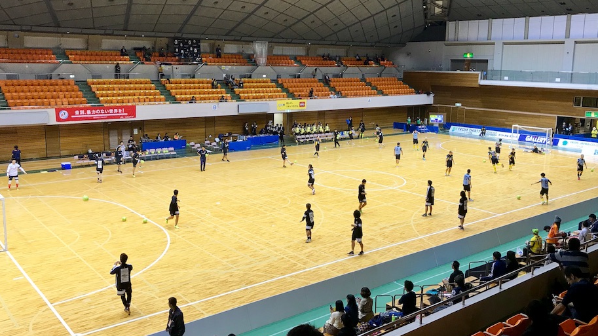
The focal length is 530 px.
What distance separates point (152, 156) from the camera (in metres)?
35.2

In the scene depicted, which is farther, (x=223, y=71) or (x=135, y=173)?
(x=223, y=71)

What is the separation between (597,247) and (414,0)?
38.2 m

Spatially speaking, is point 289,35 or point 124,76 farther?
point 289,35

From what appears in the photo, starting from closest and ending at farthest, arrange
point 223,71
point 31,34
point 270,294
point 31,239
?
point 270,294 → point 31,239 → point 31,34 → point 223,71

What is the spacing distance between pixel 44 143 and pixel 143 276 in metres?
22.3

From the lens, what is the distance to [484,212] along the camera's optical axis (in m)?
21.4

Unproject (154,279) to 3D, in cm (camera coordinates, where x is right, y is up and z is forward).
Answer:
(-397, -307, 1477)

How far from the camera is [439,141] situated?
144 ft

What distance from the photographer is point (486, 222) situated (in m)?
20.0

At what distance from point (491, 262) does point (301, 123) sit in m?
33.4

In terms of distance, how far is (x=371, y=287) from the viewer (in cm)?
1411

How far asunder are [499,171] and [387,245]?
15800 millimetres

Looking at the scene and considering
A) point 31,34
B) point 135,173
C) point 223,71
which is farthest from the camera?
point 223,71

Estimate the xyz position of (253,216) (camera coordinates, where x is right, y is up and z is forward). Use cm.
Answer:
(-180, -191, 2103)

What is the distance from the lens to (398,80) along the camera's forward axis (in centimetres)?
5645

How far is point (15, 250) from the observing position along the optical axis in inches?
672

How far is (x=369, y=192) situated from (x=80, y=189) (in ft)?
45.0

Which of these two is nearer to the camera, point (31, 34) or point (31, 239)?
point (31, 239)

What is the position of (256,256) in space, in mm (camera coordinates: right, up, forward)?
(-1315, -2737, 16530)

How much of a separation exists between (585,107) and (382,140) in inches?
667

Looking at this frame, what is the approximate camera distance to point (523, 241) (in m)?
18.3

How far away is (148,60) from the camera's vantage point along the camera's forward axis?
40.4 meters
